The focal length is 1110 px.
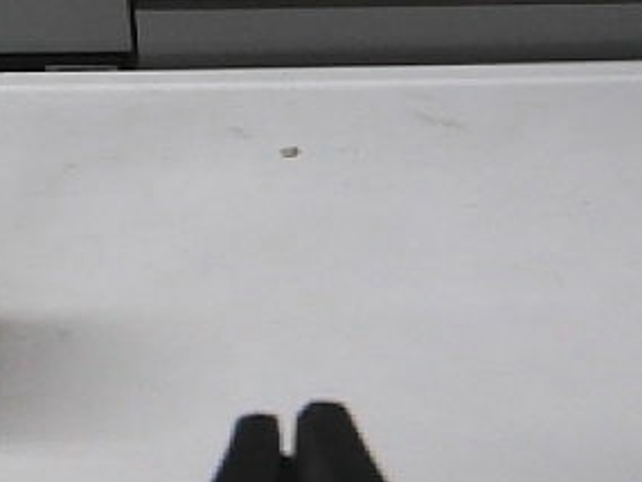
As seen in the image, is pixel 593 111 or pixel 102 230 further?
pixel 593 111

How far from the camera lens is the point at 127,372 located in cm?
37.9

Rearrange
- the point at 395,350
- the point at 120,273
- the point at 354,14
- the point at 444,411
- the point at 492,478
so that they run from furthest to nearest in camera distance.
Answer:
the point at 354,14 → the point at 120,273 → the point at 395,350 → the point at 444,411 → the point at 492,478

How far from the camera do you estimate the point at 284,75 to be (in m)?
0.573

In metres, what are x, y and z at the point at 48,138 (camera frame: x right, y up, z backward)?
(-0.129, 0.048, -0.519)

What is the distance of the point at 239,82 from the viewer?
56.8 cm

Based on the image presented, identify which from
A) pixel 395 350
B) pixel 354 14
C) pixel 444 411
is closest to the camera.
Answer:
pixel 444 411

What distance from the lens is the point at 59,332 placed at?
397 mm

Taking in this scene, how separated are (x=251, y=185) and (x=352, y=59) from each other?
5.51 inches

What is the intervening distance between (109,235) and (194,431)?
0.402ft

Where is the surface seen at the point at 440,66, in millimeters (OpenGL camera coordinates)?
(63, 92, -584)

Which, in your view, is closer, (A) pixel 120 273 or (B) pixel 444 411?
(B) pixel 444 411

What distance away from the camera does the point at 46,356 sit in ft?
1.266

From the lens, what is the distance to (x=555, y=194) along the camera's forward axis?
473 millimetres

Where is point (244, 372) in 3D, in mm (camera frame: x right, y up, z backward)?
(-26, -45, -380)

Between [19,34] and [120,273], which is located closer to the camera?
[120,273]

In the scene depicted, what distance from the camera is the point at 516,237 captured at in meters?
0.446

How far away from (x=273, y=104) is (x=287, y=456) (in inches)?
17.80

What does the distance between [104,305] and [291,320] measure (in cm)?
7.0

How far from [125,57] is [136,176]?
123 mm

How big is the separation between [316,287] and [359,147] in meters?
0.109

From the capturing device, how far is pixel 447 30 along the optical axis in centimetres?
58.1

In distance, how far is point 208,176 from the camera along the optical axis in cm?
48.9
